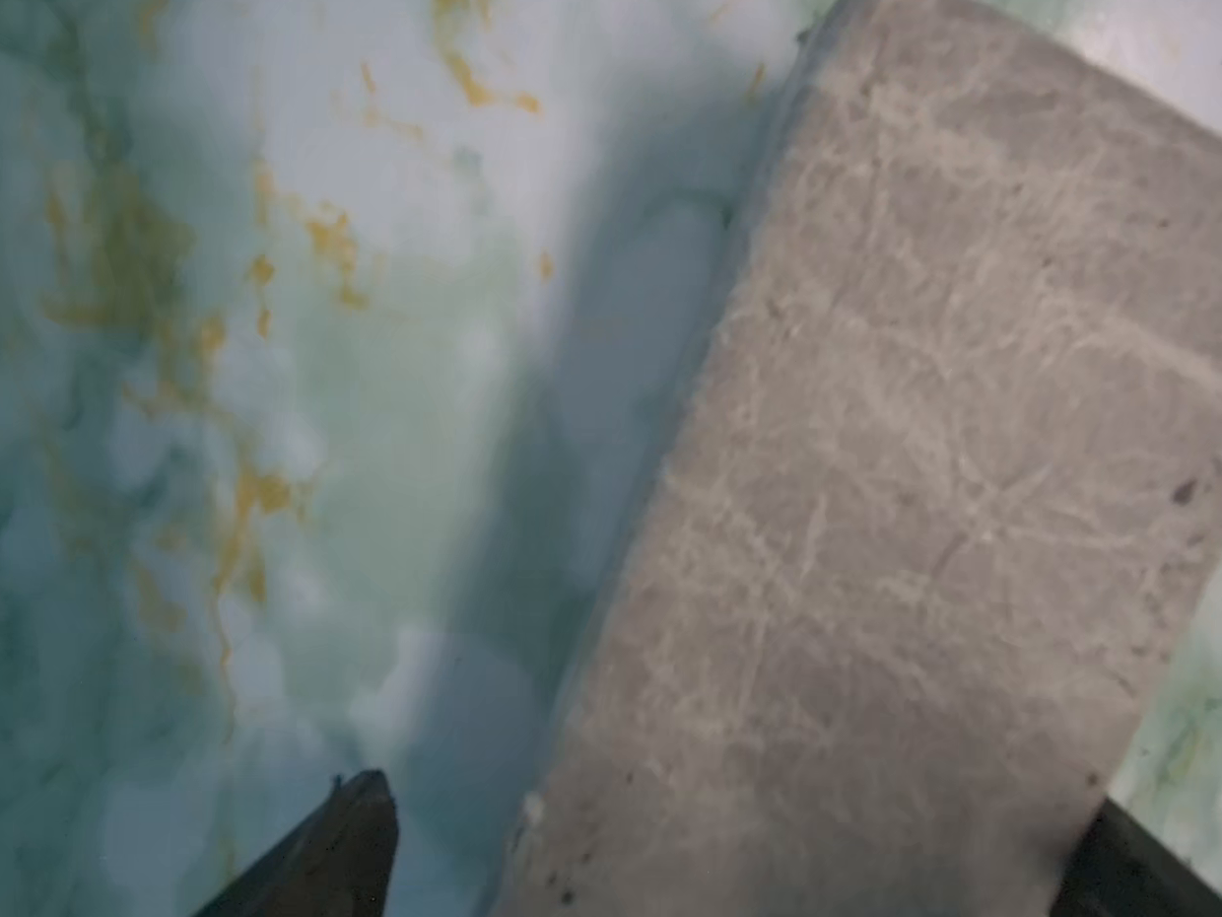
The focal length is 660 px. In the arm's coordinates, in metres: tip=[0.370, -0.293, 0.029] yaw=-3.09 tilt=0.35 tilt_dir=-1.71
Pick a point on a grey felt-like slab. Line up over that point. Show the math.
Grey felt-like slab: pixel (1033, 288)
Going straight down, the gripper lands at: (707, 807)
Gap right in the image: about 0.032 m
Gap up in the image: about 0.066 m
Image right, in the arm's axes = (cos(yaw), sin(yaw)) = (cos(-3.09), sin(-3.09)) = (-0.999, -0.052)
Image up, in the arm's axes = (-sin(yaw), cos(yaw)) = (0.052, -0.999)
Move = gap right * image right + gap up * image up = 0.032 * (-0.999, -0.052) + 0.066 * (0.052, -0.999) = (-0.029, -0.068) m
New position = tip + move = (0.370, -0.293) + (-0.029, -0.068) = (0.341, -0.361) m
Length of the move = sqrt((-0.029)^2 + (-0.068)^2) = 0.074 m
Lined up before the move (within 0.02 m)? 0.074 >= 0.02, so no
